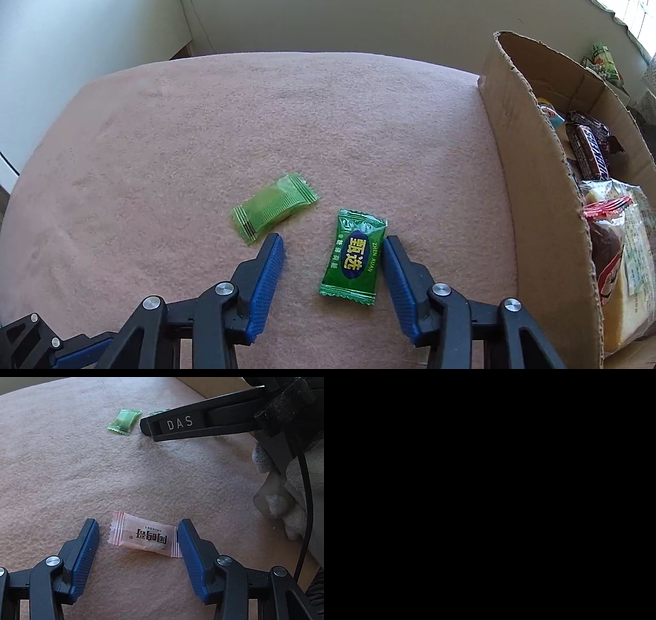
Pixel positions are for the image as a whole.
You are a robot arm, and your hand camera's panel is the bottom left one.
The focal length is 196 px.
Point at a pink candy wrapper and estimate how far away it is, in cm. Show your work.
Location: (146, 539)
Edge pixels: (143, 550), (150, 520)
Size in the image = √((150 − 143)² + (550 − 520)²) = 31 px
Physical size ≈ 1.9 cm
Distance = focal length × physical size ÷ size in the image = 196 × 1.9 ÷ 31 = 12.0 cm
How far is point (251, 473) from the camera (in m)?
0.168
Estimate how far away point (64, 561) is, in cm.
8.1
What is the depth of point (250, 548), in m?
0.116
